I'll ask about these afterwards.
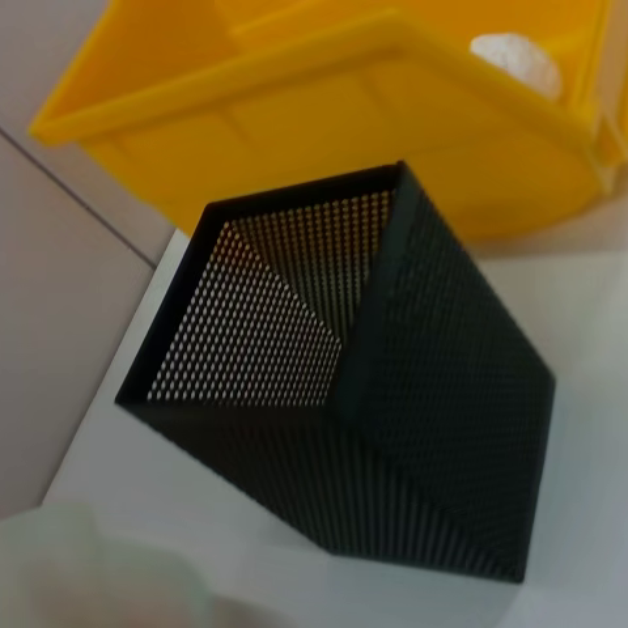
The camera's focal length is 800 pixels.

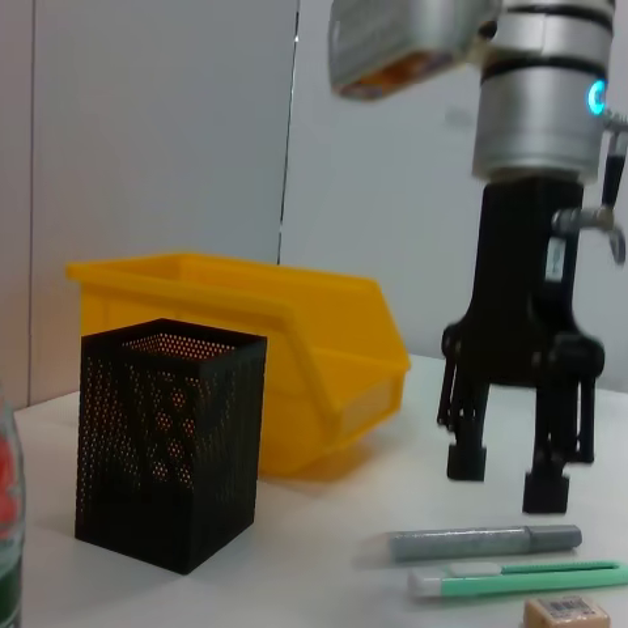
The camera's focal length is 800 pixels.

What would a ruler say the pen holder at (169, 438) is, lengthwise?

Approx. 13.5 cm.

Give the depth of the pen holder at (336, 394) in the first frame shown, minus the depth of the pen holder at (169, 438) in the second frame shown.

-21.9 cm.

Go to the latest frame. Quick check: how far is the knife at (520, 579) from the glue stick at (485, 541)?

Approx. 3.9 cm.

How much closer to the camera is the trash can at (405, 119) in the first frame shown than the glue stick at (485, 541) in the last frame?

17.2 cm.

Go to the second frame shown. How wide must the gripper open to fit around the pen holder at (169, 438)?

Approx. 9.5 cm.

